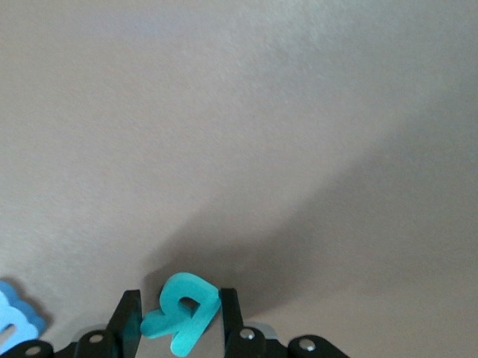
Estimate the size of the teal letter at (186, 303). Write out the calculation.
Actual size ≈ 3.0 cm
Endpoints: (167, 334), (203, 279)
Size in the image = √((203 - 167)² + (334 - 279)²) = 66 px
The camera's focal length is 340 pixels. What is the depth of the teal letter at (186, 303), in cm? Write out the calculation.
Depth = focal length · actual size / size in the image = 340 · 3.0 / 66 = 15.5 cm
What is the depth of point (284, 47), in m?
0.151
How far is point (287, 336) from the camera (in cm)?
16.2
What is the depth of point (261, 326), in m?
0.163
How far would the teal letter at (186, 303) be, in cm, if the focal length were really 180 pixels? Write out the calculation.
Depth = focal length · actual size / size in the image = 180 · 3.0 / 66 = 8.2 cm
